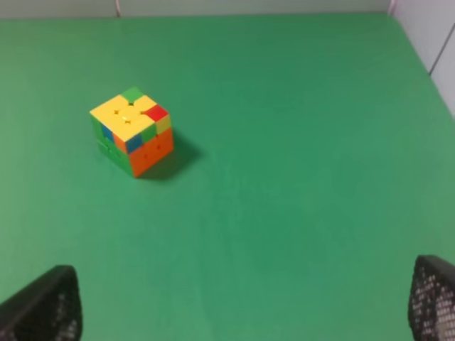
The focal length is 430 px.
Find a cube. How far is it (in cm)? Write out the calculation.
Pixel: (131, 126)
Opposite edges: (110, 99), (156, 161)
Size in pixels = √((156 − 110)² + (161 − 99)²) = 77 px
Actual size ≈ 7.8 cm
Depth = focal length × actual size / size in pixels = 430 × 7.8 / 77 = 43.6 cm
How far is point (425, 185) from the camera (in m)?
0.449
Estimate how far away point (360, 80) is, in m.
0.556
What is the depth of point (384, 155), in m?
0.474
